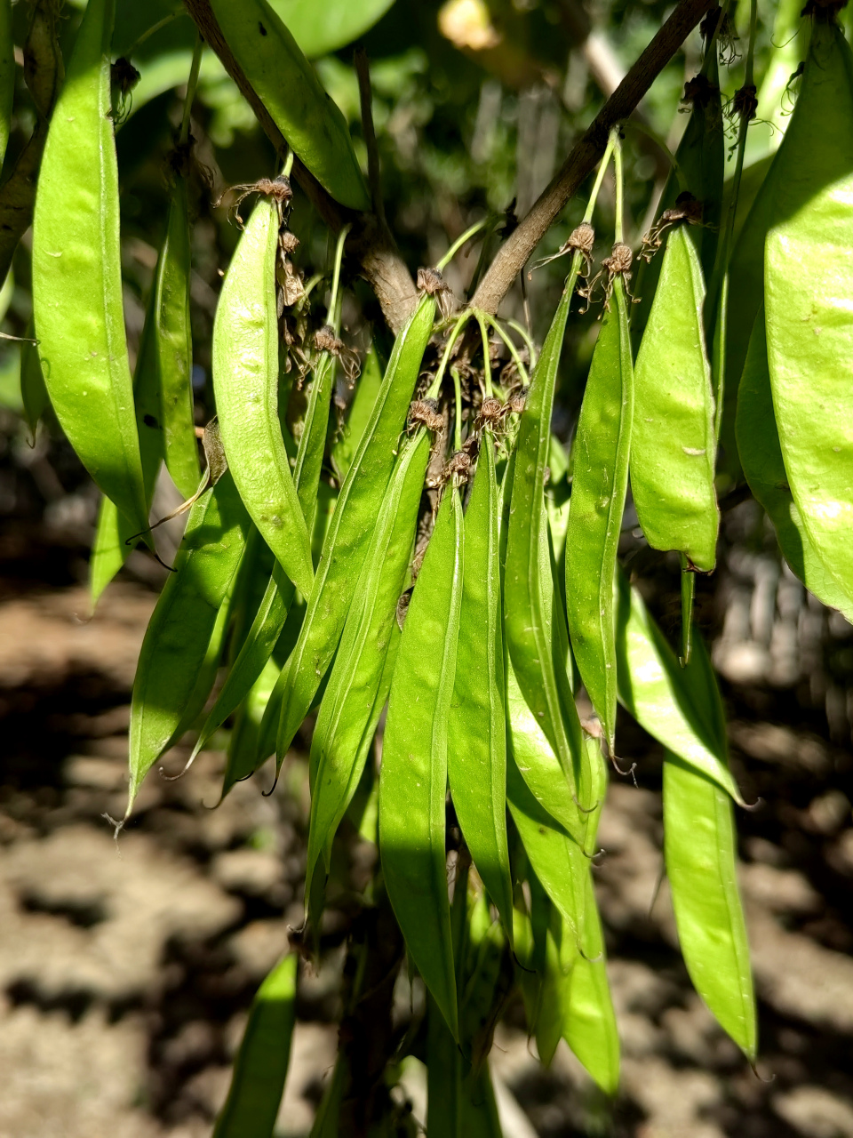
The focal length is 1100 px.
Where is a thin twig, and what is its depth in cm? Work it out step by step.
Location: (369, 131)
Edge pixels: (360, 44), (382, 222)
Size in the image = √((382 − 360)² + (222 − 44)²) = 179 px
Actual size ≈ 3.2 cm
Distance from the camera = focal length × actual size ÷ size in the image = 1100 × 3.2 ÷ 179 = 19.7 cm
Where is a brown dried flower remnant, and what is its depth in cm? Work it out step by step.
Location: (264, 190)
Edge pixels: (214, 203), (292, 190)
Size in the image = √((292 − 214)² + (203 − 190)²) = 79 px
Actual size ≈ 1.2 cm
Distance from the camera = focal length × actual size ÷ size in the image = 1100 × 1.2 ÷ 79 = 16.7 cm
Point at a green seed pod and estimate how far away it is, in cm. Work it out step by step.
Location: (425, 759)
Edge pixels: (447, 491), (451, 1032)
Size in the image = √((451 − 447)² + (1032 − 491)²) = 541 px
Actual size ≈ 8.5 cm
Distance from the camera = focal length × actual size ÷ size in the image = 1100 × 8.5 ÷ 541 = 17.3 cm
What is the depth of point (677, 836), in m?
0.214
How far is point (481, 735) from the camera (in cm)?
17.1
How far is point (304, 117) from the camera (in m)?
0.168
